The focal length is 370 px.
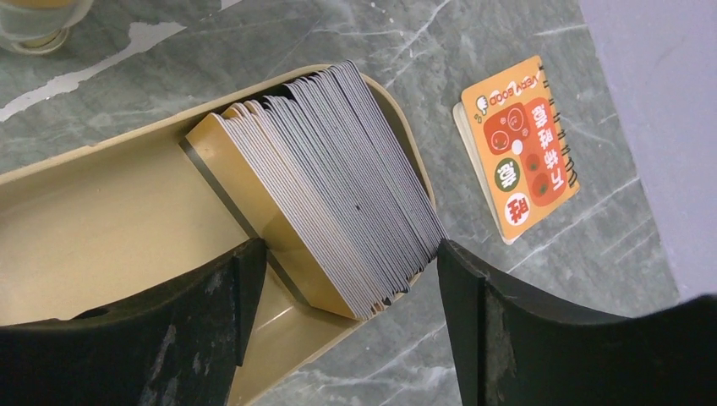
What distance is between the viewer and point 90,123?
0.458 feet

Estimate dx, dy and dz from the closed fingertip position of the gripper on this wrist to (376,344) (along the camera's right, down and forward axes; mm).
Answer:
(12, 62, 57)

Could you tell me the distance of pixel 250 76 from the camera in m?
0.17

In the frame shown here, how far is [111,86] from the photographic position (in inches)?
5.61

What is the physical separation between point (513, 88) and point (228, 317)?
0.22m

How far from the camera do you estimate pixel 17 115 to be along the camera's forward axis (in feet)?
0.42

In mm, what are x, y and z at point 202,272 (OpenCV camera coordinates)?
(-49, 21, 109)

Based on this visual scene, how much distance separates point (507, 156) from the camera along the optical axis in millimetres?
238

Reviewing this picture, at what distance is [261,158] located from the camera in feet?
0.37

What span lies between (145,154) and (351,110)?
84mm

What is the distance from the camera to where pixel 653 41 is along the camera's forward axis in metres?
0.27

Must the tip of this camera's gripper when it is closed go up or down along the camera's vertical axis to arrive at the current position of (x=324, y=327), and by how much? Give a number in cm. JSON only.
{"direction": "down", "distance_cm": 3.3}

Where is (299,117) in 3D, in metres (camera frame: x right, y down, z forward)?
(-0.021, -0.027, 0.119)

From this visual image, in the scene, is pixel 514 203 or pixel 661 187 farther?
pixel 661 187

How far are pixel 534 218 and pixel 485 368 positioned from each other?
0.19 meters

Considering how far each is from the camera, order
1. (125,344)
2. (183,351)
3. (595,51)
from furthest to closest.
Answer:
1. (595,51)
2. (183,351)
3. (125,344)

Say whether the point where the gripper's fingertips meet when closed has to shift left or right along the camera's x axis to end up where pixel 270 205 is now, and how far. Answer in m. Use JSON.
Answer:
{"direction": "left", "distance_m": 0.025}

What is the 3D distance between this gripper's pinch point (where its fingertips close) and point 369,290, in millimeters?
21

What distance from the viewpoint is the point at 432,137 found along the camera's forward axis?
221mm

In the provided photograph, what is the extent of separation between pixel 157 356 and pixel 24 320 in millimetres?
98

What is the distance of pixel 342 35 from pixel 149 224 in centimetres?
12.9

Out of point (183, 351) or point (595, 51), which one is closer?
point (183, 351)

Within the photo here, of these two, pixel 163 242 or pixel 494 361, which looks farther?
pixel 163 242

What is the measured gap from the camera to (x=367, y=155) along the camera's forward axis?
0.432ft

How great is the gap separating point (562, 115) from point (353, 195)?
0.23 metres

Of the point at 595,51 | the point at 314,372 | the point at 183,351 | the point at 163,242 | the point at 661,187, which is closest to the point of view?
the point at 183,351

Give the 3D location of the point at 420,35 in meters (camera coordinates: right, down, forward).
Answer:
(0.032, -0.097, 0.214)
